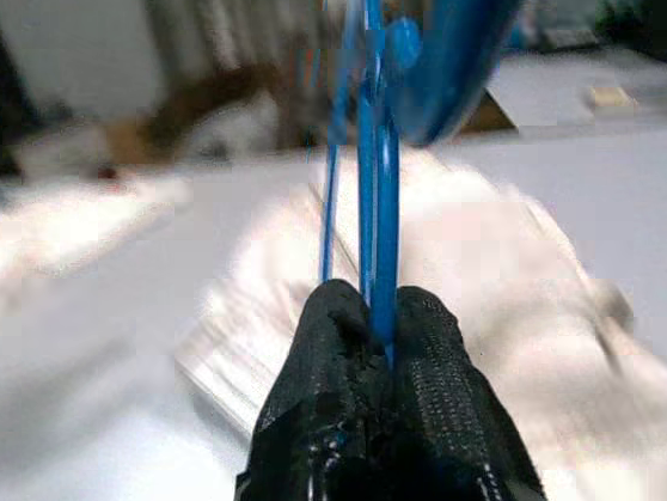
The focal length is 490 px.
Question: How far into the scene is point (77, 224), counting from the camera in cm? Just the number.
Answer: 63.1

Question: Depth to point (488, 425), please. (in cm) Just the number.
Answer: 6.1

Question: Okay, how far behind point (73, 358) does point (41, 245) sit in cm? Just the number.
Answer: 15.8

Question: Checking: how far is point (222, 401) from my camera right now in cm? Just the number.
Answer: 30.2

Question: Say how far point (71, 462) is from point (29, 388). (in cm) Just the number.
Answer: 10.4

